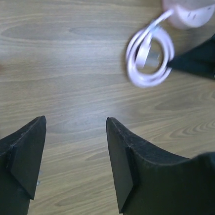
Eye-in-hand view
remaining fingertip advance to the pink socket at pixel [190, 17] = 0.237 metres
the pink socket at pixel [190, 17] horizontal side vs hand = right
